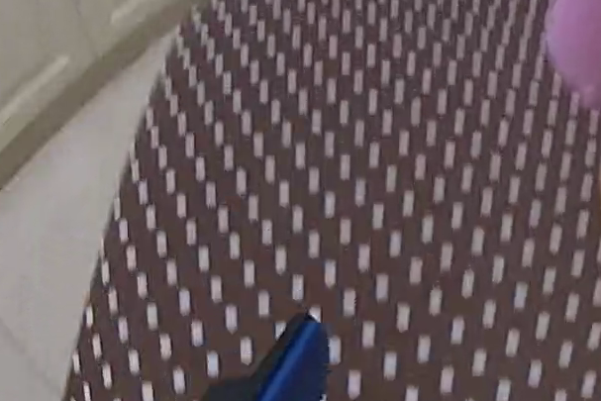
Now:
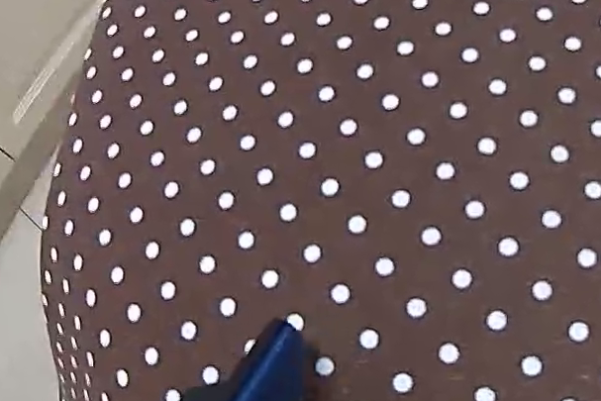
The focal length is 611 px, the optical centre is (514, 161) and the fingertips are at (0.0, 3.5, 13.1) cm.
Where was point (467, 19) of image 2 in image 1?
[458, 240]
